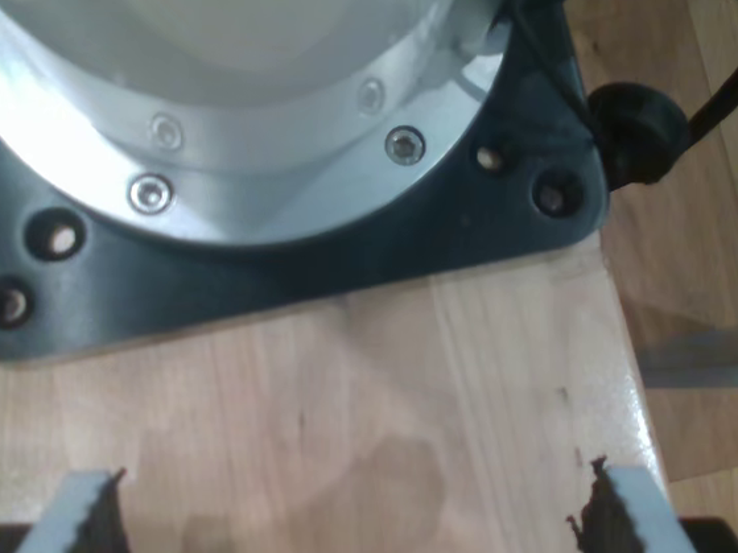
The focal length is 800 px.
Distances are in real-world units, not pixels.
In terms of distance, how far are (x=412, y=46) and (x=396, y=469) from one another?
0.090 meters

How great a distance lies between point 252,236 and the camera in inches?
6.52

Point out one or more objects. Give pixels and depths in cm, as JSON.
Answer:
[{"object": "bare wooden tabletop", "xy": [384, 413], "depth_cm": 17.9}, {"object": "black base plate", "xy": [284, 272], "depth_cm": 17.6}]

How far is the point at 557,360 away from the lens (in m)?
0.184

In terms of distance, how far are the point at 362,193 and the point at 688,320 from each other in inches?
38.54

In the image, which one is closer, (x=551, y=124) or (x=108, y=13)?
(x=108, y=13)

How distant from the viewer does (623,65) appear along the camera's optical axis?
1.084 metres

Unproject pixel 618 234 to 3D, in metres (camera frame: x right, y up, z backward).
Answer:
(0.326, 0.055, -1.053)

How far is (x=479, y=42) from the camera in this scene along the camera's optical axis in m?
0.169

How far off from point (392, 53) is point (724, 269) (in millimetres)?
1027

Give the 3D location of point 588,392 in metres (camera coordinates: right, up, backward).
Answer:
(0.050, -0.026, -0.184)

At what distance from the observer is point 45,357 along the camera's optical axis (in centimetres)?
17.0

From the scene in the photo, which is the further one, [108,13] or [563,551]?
[563,551]

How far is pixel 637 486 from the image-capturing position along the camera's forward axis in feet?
0.441

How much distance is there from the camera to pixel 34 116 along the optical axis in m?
0.164

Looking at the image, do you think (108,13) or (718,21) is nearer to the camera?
(108,13)

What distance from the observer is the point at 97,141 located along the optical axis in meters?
0.164

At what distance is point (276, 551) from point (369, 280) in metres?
0.061
